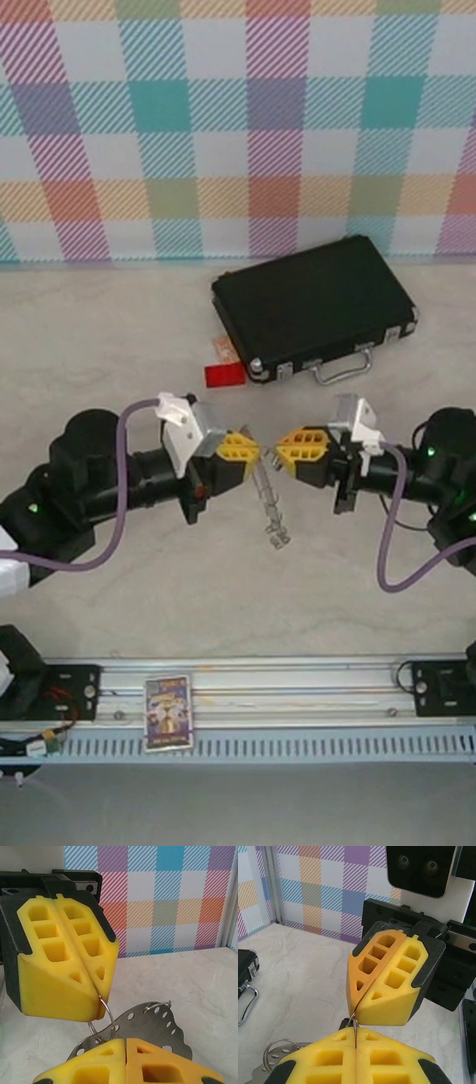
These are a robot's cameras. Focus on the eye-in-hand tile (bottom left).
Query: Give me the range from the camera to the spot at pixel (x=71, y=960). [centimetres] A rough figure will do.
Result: Close to 10 cm.
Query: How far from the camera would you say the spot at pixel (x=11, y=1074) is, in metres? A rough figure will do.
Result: Roughly 0.38 m from the viewpoint.
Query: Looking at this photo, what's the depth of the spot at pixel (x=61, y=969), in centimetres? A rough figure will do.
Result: I'd estimate 10 cm.
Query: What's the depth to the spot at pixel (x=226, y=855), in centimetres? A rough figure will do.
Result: 74 cm or so.
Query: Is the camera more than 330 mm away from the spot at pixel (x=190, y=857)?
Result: yes
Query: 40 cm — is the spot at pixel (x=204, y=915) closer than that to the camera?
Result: no
